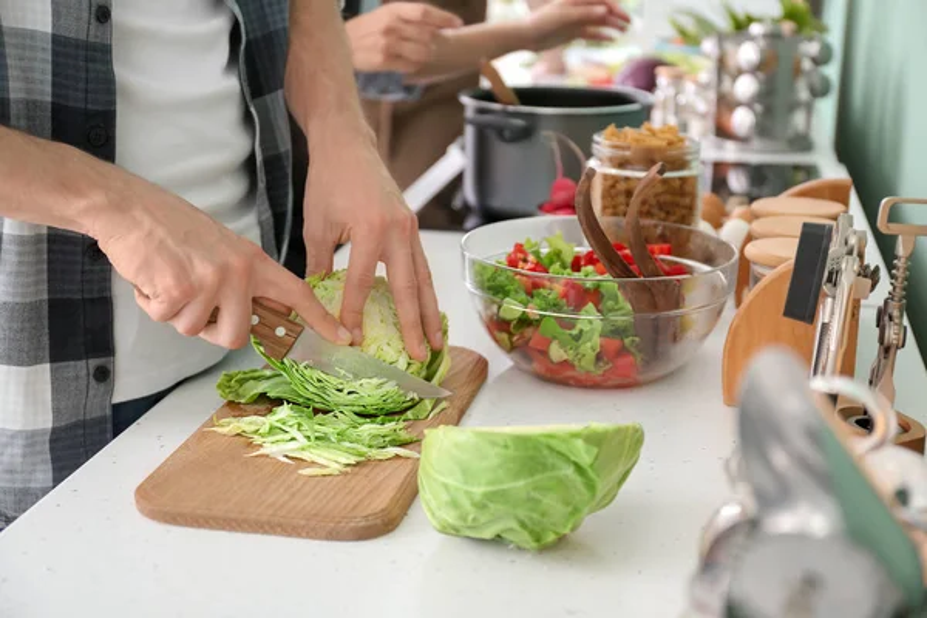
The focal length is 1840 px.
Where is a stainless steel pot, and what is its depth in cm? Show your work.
Pixel: (527, 141)
Edges: (464, 178), (641, 90)
Size in the image = √((641 - 464)² + (178 - 90)²) = 198 px
Actual size ≈ 24.8 cm
Distance = focal length · actual size / size in the image = 1840 · 24.8 / 198 = 230.5 cm
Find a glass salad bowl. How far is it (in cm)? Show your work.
Pixel: (592, 303)
Edges: (468, 288), (722, 309)
Size in the image = √((722 - 468)² + (309 - 288)²) = 255 px
Actual size ≈ 23.5 cm
Distance = focal length · actual size / size in the image = 1840 · 23.5 / 255 = 169.6 cm
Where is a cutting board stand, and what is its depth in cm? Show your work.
Pixel: (289, 493)
Edges: (138, 509), (468, 407)
Size in the image = √((468 - 138)² + (509 - 407)²) = 345 px
Actual size ≈ 27.4 cm
Distance = focal length · actual size / size in the image = 1840 · 27.4 / 345 = 146.1 cm
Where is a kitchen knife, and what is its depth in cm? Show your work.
Pixel: (326, 353)
Edges: (215, 312), (447, 396)
Size in the image = √((447 - 215)² + (396 - 312)²) = 247 px
Actual size ≈ 21.6 cm
Distance = focal length · actual size / size in the image = 1840 · 21.6 / 247 = 160.9 cm
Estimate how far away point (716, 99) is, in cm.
280.4
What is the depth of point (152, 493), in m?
1.450
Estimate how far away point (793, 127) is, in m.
2.781
